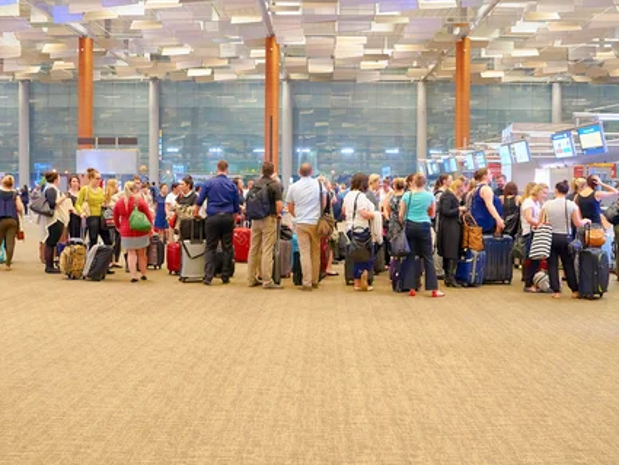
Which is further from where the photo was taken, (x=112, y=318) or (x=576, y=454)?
(x=112, y=318)

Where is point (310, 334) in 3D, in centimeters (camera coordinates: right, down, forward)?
(1, 91, 710)

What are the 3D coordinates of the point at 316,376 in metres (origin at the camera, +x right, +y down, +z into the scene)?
(0.05, 0.99, 5.44)

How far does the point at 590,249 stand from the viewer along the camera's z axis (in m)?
9.97

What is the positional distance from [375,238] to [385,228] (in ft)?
7.14

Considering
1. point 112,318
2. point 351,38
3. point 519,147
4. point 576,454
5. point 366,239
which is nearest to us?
point 576,454

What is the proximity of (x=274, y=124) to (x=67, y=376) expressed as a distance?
2132 cm

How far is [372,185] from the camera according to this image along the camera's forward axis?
40.8 feet

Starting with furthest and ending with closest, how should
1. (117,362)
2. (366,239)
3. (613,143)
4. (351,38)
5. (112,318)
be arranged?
(351,38) → (613,143) → (366,239) → (112,318) → (117,362)

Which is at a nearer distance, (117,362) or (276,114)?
(117,362)

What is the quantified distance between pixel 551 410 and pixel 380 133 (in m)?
32.7

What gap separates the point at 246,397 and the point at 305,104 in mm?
32672

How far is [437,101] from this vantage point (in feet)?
120

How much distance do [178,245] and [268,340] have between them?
19.4ft

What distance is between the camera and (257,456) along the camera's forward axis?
379 centimetres

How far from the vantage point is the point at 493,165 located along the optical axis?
21.6m

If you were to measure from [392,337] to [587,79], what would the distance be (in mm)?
29686

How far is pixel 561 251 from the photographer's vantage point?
9800mm

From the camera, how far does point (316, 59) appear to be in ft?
97.0

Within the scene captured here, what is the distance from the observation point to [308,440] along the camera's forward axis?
4031mm

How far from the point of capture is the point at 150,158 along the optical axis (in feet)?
122

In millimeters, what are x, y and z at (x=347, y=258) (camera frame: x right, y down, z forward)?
(526, 362, 10935)

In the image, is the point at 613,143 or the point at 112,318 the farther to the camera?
the point at 613,143
